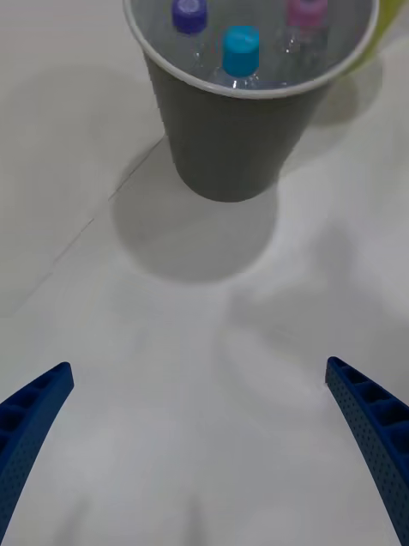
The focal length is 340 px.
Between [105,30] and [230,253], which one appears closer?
[230,253]

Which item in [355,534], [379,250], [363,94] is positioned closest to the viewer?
[355,534]

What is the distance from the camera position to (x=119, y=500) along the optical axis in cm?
37.3

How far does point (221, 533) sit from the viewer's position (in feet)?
1.214

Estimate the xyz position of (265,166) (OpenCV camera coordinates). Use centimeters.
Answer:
(7.0, -12.2, 38.7)

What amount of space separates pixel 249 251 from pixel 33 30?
494mm

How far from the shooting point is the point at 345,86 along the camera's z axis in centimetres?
53.8

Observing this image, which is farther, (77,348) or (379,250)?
(379,250)

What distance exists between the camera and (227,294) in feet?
1.450

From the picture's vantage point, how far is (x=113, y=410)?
395 mm

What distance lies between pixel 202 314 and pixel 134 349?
9.6 centimetres

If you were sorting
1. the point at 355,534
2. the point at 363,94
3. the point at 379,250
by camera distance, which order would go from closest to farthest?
the point at 355,534 → the point at 379,250 → the point at 363,94

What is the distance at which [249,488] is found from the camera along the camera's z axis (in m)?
0.383

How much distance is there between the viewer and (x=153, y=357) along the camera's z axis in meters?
0.414

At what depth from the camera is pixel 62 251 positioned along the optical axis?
0.441 metres

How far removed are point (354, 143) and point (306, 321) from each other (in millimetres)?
286

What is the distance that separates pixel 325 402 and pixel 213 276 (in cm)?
21.0

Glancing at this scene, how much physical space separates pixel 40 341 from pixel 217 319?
0.721 feet

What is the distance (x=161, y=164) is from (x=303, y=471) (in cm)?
43.7

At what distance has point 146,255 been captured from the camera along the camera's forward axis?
447 millimetres

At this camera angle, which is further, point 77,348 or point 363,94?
point 363,94

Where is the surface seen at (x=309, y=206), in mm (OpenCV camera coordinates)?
(149, -95, 482)

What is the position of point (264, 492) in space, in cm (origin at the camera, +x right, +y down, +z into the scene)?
(6.9, 25.2, 38.2)
